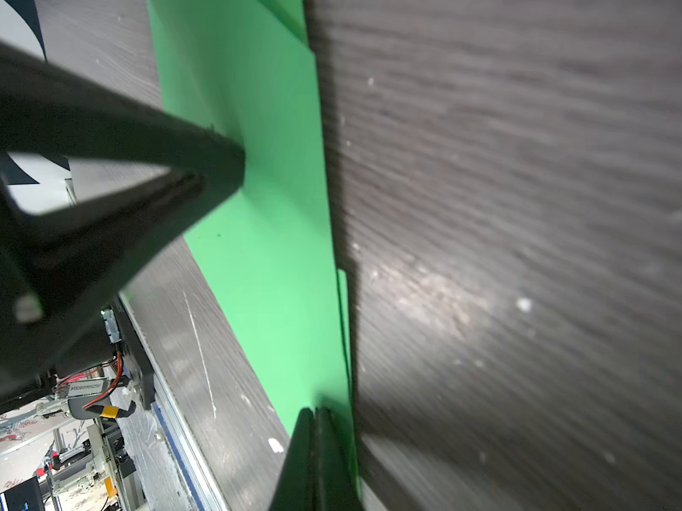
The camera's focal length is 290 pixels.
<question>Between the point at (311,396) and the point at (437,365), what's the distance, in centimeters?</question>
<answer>4.9</answer>
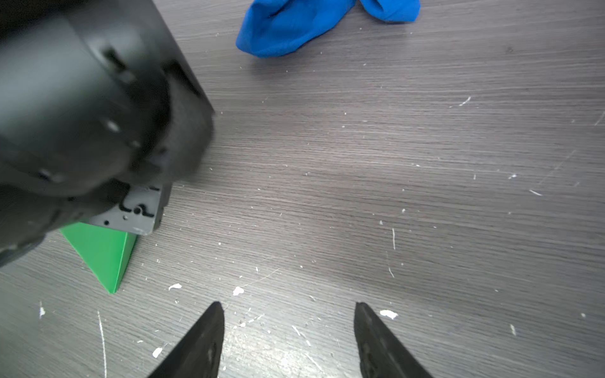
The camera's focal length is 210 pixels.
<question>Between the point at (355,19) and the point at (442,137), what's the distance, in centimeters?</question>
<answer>16.5</answer>
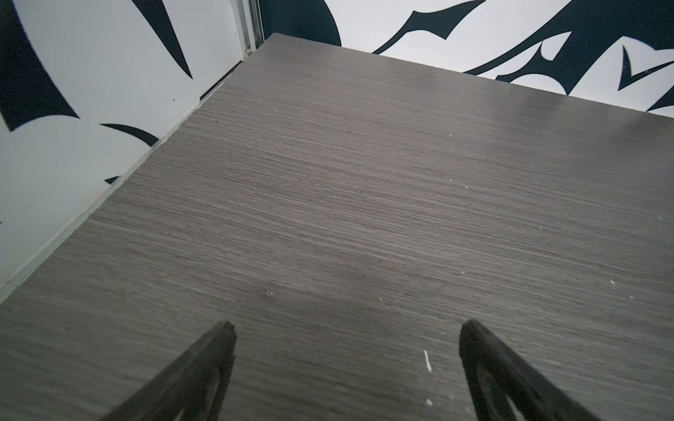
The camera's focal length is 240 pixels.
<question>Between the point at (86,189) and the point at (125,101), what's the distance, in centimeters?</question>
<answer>9.0</answer>
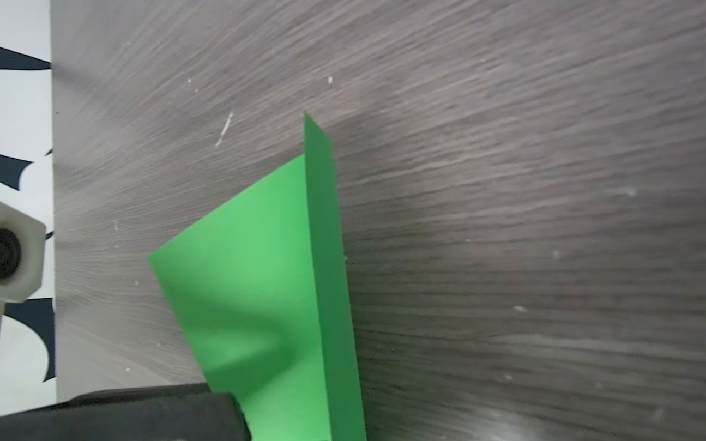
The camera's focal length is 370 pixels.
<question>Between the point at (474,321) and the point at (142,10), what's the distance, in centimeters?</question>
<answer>32.9</answer>
